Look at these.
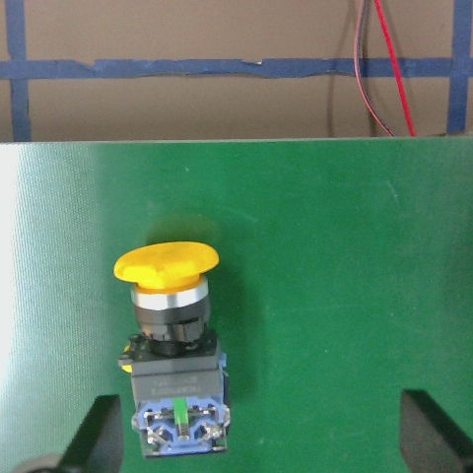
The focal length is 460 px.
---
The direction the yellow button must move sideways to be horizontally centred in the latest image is right.
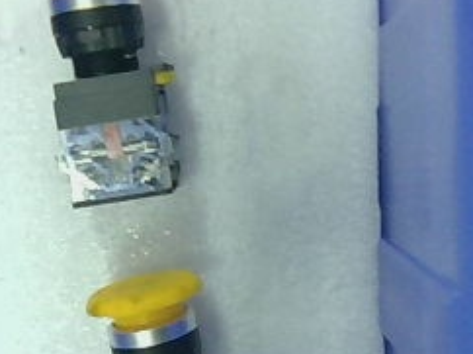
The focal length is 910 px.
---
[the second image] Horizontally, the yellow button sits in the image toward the left.
